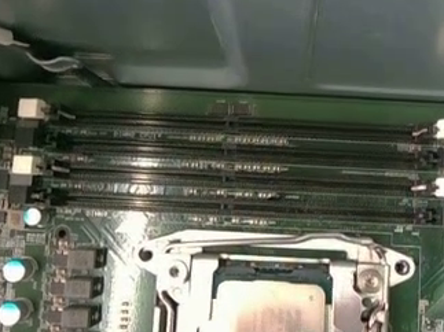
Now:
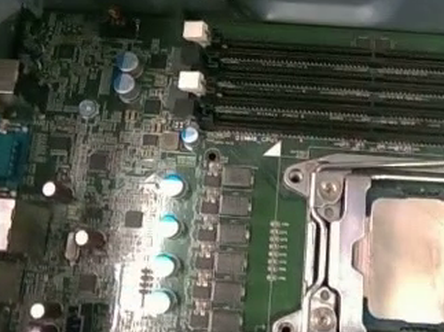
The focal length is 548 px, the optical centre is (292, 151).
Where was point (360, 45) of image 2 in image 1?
[217, 112]
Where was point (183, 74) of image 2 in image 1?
[16, 159]
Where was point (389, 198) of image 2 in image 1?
[237, 280]
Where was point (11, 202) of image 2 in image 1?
out of view
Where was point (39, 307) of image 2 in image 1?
out of view
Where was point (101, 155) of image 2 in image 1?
out of view
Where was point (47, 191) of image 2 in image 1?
out of view
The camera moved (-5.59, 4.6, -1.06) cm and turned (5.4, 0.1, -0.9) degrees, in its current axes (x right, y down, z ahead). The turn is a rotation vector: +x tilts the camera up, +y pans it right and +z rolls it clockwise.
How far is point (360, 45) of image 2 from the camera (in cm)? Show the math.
Match in image 1: (217, 112)
Lens distortion: small
Corrected for the turn = (217, 112) rotated by (-5.4, -0.1, 0.9) degrees = (216, 163)
Shift in x = 216 - 360 = -144 px
Pixels from centre = 216 - 292 = -76 px
Depth = (focal length × move right - pixels from centre × move ahead) / shift = (548 × (-5.59) - (-76) × (-1.06)) / (-144) = (-3063.32 - 80.56) / (-144) = -3143.88 / (-144) = 21.8 cm
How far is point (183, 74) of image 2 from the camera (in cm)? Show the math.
Match in image 1: (16, 159)
Lens distortion: small
Corrected for the turn = (16, 159) rotated by (-5.4, -0.1, 0.9) degrees = (13, 207)
Shift in x = 13 - 183 = -170 px
Pixels from centre = 13 - 292 = -279 px
Depth = (focal length × move right - pixels from centre × move ahead) / shift = (548 × (-5.59) - (-279) × (-1.06)) / (-170) = (-3063.32 - 295.74) / (-170) = -3359.06 / (-170) = 19.8 cm
